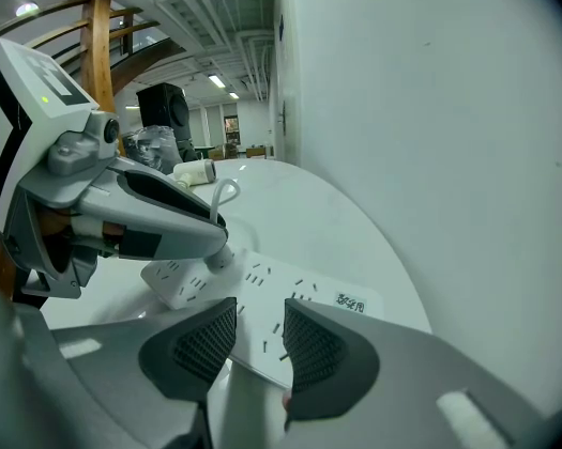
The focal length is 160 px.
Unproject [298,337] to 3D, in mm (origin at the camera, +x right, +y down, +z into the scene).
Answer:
(12, 69, 89)

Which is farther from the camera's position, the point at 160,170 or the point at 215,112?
the point at 215,112

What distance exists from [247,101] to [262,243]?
15.912ft

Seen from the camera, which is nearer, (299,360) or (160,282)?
(299,360)

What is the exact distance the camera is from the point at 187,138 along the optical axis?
203.3 cm

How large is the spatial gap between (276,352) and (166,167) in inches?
69.59

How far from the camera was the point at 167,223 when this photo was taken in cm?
8.1

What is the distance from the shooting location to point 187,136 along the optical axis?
2016mm

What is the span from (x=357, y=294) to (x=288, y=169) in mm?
486

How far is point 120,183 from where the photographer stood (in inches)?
2.87

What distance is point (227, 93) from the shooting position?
3464 millimetres

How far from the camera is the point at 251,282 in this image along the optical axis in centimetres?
13.5

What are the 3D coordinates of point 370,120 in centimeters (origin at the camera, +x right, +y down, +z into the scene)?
(15.2, -16.9, 22.6)

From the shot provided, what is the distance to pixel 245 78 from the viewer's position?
10.439 ft

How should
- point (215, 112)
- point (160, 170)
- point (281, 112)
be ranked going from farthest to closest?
point (215, 112) → point (281, 112) → point (160, 170)

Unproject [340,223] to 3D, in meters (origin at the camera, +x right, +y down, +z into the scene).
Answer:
(0.098, -0.001, 0.262)

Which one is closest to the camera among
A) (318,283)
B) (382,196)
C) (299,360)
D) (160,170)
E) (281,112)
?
(299,360)

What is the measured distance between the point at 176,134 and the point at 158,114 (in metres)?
0.357

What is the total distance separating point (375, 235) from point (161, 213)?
26.5 cm

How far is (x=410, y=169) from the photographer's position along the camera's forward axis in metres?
0.169

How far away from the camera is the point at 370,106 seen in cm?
21.6

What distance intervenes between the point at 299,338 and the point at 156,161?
5.553 feet

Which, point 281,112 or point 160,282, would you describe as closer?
point 160,282
